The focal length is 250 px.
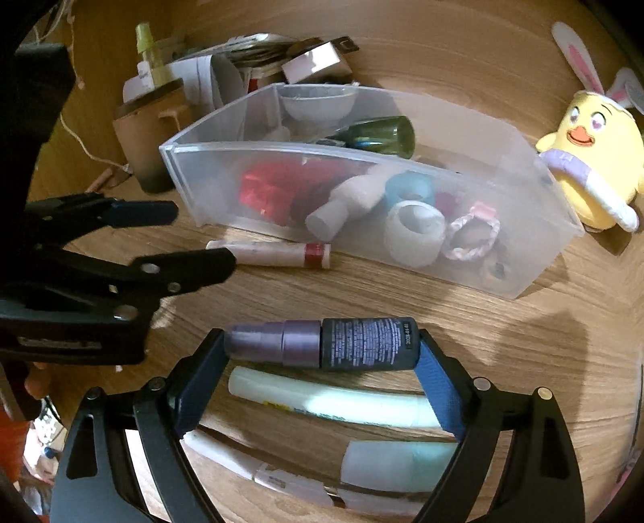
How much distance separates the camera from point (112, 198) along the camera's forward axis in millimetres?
118

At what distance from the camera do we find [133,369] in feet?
0.377

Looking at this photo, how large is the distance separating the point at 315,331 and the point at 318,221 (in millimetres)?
68

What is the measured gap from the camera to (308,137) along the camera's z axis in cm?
25.7

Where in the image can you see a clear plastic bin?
(523, 241)

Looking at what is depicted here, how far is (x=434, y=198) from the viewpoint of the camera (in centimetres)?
10.2

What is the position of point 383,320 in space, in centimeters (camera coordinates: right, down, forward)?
(2.9, 2.4, 10.7)

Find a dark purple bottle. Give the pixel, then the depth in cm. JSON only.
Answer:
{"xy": [322, 343], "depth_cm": 10.1}

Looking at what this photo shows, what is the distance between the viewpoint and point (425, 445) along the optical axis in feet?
0.266

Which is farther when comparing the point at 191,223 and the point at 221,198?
the point at 191,223

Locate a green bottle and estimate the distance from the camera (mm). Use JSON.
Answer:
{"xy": [382, 135], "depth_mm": 189}

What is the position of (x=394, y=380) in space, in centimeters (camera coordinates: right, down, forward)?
(3.8, 5.7, 11.1)

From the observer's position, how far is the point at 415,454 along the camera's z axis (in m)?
0.077

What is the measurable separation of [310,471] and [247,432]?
0.036 metres

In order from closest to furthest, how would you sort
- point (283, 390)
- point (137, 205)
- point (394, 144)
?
point (283, 390) < point (137, 205) < point (394, 144)

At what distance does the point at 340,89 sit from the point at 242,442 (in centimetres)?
28.6

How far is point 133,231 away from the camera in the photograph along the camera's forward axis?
0.197 metres

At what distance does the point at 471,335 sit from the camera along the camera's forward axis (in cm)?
12.0

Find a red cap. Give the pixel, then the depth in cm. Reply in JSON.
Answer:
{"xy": [314, 255], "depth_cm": 14.6}

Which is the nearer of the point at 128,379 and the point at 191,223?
the point at 128,379

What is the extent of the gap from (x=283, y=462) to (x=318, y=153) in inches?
5.70
